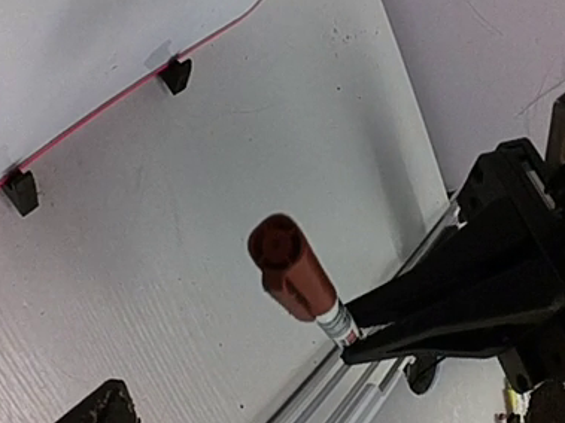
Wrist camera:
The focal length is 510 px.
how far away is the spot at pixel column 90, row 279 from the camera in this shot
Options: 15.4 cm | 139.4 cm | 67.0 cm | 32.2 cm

32.2 cm

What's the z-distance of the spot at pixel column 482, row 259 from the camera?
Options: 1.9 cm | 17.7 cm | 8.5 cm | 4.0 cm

17.7 cm

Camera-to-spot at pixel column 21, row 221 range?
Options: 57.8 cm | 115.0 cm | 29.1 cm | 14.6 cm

29.1 cm

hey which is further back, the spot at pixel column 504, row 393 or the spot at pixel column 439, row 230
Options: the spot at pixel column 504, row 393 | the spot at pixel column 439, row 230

the spot at pixel column 504, row 393

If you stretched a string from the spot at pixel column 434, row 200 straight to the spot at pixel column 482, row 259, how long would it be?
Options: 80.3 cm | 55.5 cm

55.5 cm

